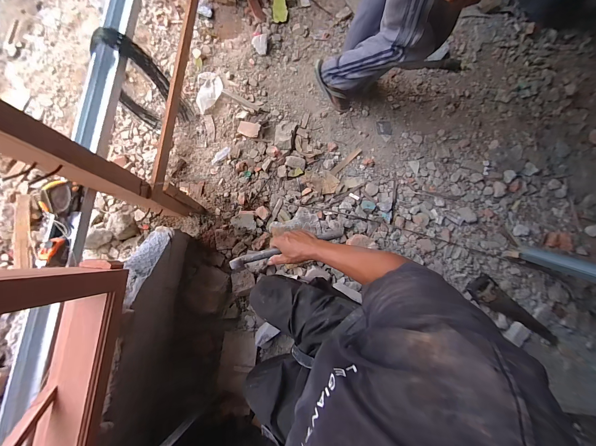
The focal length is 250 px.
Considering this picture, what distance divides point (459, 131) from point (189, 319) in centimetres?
162.8

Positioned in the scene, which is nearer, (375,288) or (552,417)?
(552,417)

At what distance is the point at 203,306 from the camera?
3.522ft

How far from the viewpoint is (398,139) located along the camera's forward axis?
1.30 meters

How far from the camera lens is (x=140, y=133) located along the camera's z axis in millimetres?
1191

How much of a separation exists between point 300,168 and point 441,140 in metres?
0.78

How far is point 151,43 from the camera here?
4.141 ft

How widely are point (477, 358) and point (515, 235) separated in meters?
1.42

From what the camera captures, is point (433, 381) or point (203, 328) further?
point (203, 328)

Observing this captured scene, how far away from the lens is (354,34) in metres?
1.00

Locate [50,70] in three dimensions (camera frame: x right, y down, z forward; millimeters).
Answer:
(-1233, -759, 1245)

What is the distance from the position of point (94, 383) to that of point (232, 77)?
131.6 cm

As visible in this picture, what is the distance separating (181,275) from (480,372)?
1.07 metres

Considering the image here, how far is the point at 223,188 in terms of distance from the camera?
1.18 meters

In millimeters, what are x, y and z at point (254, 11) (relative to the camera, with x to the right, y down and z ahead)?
(-230, -1115, 1319)

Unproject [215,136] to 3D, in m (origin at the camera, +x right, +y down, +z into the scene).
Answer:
(-0.407, -0.430, 1.242)

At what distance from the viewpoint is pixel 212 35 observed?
129.9 cm

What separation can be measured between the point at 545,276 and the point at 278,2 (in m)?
1.92

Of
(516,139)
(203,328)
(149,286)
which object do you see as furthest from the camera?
(516,139)

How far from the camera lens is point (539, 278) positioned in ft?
3.94

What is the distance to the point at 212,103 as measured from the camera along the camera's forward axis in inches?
48.76

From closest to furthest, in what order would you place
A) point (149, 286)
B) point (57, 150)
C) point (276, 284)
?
point (57, 150) < point (276, 284) < point (149, 286)

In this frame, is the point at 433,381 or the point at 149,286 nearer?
the point at 433,381
